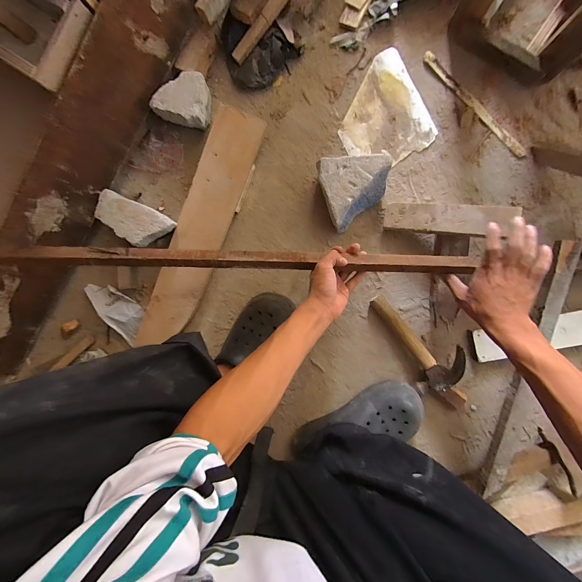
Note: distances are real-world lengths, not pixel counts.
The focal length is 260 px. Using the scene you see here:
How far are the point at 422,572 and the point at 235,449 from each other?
201mm

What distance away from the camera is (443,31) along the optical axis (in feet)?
1.639

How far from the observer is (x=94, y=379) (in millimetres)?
275

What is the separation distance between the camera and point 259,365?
33.1 cm

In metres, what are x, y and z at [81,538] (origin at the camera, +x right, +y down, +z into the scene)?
(-0.134, 0.158, 0.166)

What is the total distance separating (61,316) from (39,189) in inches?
11.19

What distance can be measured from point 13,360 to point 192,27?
0.808 metres

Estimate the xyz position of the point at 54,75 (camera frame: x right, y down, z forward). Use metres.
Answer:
(-0.409, -0.372, 0.449)

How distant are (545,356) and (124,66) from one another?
0.826m

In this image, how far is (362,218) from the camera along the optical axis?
1.754ft

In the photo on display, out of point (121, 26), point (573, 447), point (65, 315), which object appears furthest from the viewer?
point (65, 315)

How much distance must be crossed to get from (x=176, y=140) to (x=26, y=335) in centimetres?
55.8

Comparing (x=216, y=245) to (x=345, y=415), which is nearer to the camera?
(x=345, y=415)

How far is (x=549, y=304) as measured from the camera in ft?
1.441

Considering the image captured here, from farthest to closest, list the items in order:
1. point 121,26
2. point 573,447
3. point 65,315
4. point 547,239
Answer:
point 65,315
point 547,239
point 121,26
point 573,447

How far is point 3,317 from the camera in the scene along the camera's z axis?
556 millimetres

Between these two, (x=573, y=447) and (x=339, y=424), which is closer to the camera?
(x=573, y=447)

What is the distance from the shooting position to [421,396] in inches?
20.25

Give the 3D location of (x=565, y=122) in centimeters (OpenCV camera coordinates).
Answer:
(51.3, -31.5, 48.6)

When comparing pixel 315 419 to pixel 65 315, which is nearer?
pixel 315 419

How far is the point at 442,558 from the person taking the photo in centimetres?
23.3

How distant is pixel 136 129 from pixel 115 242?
0.245 metres

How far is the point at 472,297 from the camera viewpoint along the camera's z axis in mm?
414
